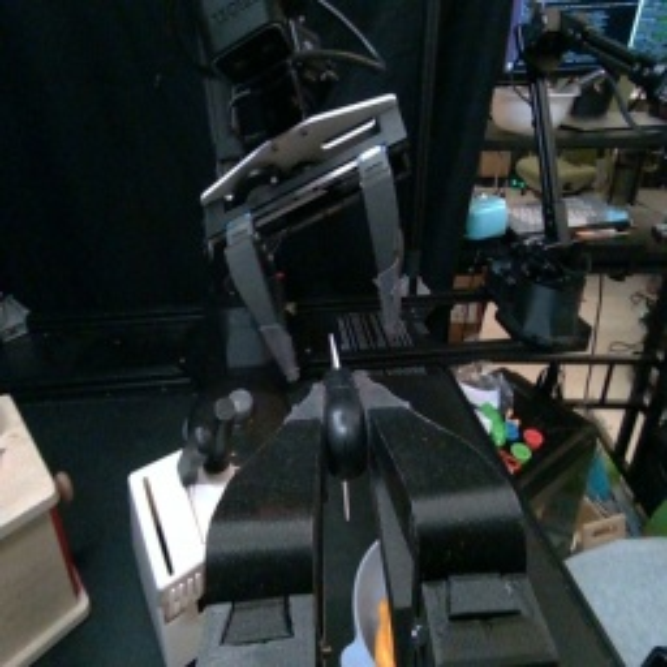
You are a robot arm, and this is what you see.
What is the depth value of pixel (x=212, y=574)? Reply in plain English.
Pixel (x=212, y=574) appears at a camera distance of 7.0 cm.

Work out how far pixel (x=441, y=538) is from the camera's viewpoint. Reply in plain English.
Pixel (x=441, y=538) appears at a camera distance of 7.1 cm.

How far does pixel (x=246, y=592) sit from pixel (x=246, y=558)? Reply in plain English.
Pixel (x=246, y=558) and pixel (x=246, y=592) sit about 0.4 cm from each other.

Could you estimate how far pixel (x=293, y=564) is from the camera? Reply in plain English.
From the viewpoint of this photo, pixel (x=293, y=564) is 7.0 cm away.

